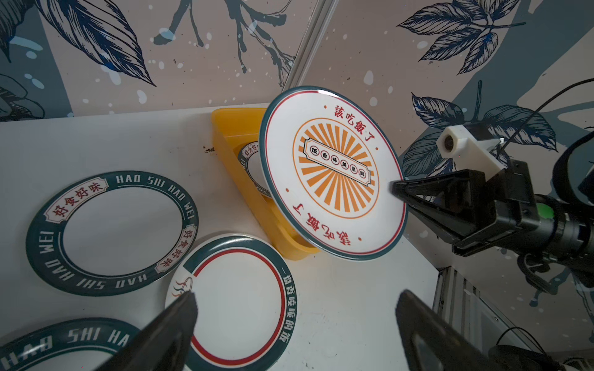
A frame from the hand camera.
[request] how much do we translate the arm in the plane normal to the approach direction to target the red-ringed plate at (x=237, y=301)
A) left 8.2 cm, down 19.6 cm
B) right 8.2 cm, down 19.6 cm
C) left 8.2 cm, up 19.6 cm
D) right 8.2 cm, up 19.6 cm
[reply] A)
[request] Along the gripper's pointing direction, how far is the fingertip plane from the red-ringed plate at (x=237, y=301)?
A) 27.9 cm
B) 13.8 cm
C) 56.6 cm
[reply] B)
